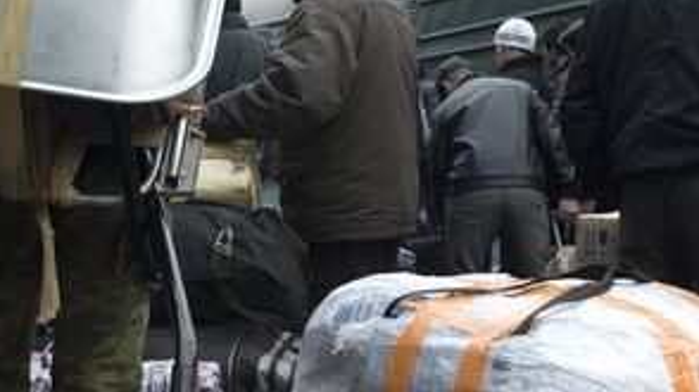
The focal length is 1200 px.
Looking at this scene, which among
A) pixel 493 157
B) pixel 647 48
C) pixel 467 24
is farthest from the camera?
pixel 467 24

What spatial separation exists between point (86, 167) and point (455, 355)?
820mm

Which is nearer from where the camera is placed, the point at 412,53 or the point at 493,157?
the point at 412,53

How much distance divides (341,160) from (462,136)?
189 cm

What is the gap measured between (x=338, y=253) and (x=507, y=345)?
157cm

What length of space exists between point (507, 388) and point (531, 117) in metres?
3.54

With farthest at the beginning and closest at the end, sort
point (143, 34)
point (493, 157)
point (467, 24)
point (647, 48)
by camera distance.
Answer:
1. point (467, 24)
2. point (493, 157)
3. point (647, 48)
4. point (143, 34)

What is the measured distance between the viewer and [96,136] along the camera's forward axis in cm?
224

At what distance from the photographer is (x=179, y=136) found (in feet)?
7.27

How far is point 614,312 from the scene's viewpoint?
2.07 m

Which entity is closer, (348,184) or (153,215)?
(153,215)

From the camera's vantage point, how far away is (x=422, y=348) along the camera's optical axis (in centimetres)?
206

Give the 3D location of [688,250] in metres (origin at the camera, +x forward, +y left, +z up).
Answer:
(2.92, -0.81, -0.13)

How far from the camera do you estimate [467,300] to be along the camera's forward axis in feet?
7.18

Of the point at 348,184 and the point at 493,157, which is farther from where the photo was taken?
the point at 493,157

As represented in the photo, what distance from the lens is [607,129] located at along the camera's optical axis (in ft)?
10.3

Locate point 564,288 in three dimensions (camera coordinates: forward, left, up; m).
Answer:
(2.24, -0.40, -0.17)

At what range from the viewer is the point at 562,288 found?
2243mm

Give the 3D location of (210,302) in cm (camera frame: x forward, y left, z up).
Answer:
(323, 38, -29)

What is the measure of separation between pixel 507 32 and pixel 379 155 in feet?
9.01

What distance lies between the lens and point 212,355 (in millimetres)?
3108

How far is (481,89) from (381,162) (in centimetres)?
199

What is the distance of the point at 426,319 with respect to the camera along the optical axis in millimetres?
2116
